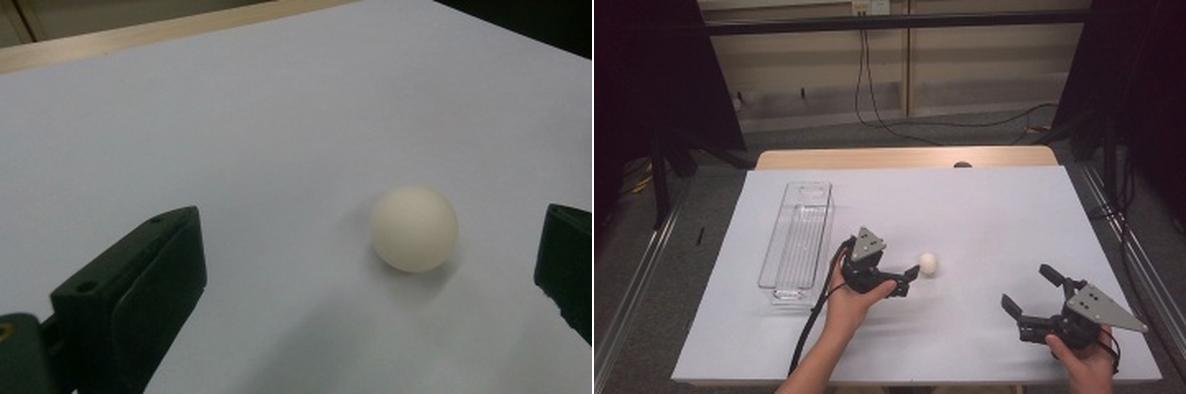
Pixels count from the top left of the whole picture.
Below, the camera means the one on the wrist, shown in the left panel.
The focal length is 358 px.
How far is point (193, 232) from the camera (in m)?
0.078
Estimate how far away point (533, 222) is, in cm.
20.5
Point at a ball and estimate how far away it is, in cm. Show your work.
Position in the image: (413, 227)
Edges: (370, 229), (457, 229)
Apparent size = 457 - 370 = 87 px
Actual size ≈ 3.8 cm
Depth = focal length * actual size / apparent size = 358 * 3.8 / 87 = 15.6 cm
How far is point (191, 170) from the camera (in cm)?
20.7
